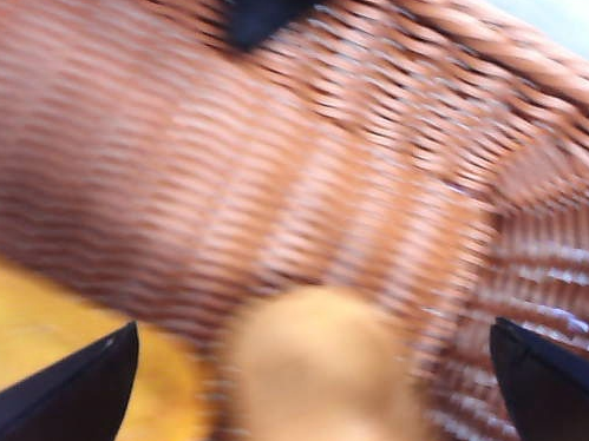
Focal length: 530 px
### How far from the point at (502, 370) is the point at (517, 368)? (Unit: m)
about 0.008 metres

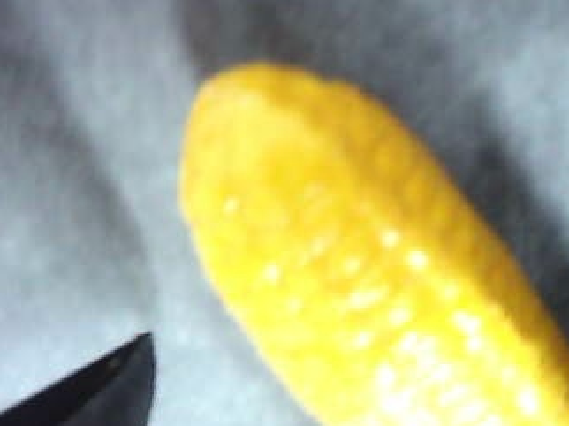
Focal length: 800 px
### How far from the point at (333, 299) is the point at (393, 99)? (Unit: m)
about 0.037 metres

